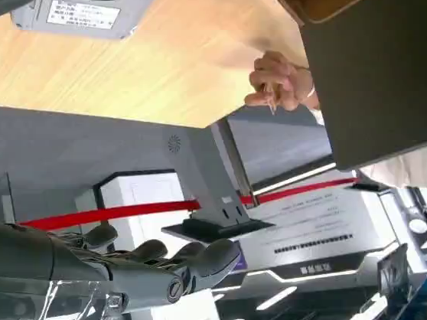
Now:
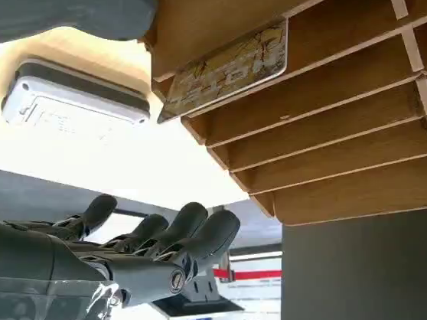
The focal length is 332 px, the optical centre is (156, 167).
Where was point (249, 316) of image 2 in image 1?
[280, 242]
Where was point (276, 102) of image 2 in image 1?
out of view
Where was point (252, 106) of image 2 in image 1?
out of view
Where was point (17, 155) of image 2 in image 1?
[32, 81]
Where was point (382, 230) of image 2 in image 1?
[414, 23]
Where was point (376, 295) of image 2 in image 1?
[419, 80]
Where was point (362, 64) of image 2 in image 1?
out of view
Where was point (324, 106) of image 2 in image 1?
out of view
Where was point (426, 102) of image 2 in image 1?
out of view
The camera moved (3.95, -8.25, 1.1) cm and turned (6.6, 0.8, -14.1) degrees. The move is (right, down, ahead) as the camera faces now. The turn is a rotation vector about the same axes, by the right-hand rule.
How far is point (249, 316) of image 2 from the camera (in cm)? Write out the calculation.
Same point in image 1: (280, 242)
Lens distortion: small
Without the rotation = (280, 242) rotated by (-6.6, -0.8, 14.1) degrees = (252, 311)
Shift in y = 311 − 316 = -5 px, too small to triangulate
Depth by eye ≈ 707.1 cm
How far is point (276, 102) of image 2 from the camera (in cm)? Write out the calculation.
Same point in image 1: out of view, so can't triangulate
Depth by eye ≈ 17.1 cm
